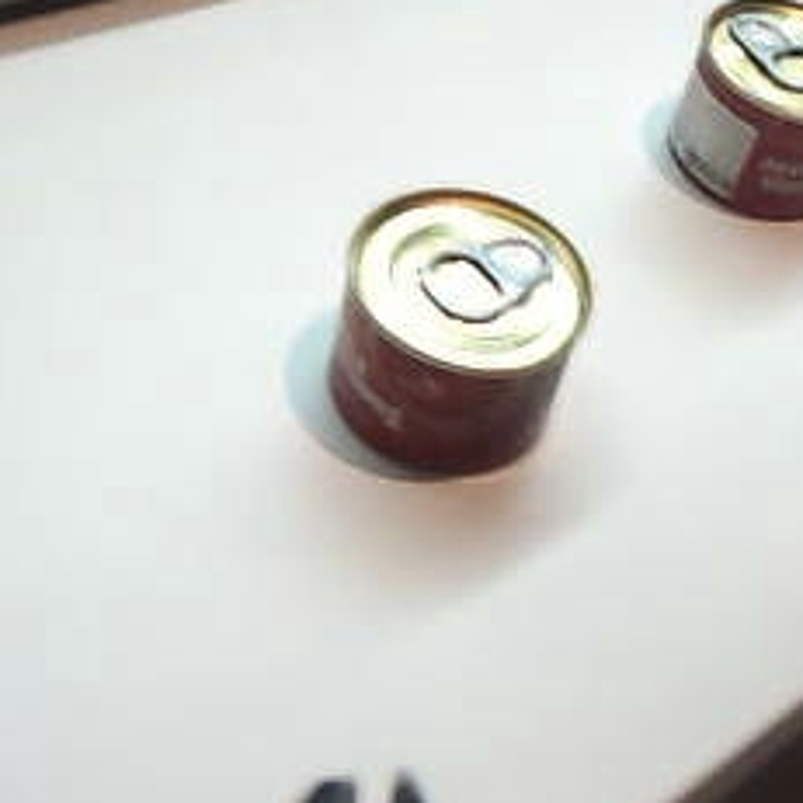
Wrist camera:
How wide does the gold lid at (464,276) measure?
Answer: About 5.3 cm.
